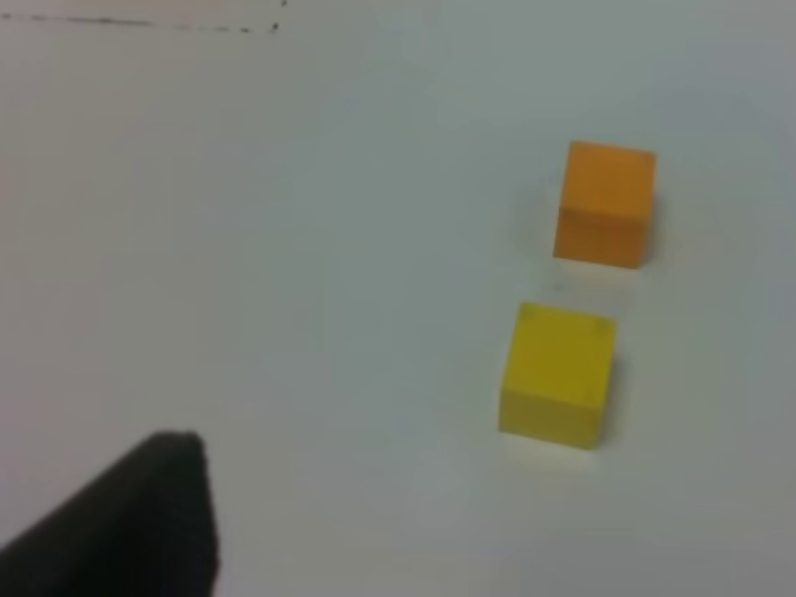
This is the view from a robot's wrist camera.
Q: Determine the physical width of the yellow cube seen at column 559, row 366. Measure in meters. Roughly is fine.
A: About 0.04 m.
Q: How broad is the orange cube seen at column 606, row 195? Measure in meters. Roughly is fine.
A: Around 0.04 m across.
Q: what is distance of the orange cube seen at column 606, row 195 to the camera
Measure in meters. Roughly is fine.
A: Depth: 0.42 m.
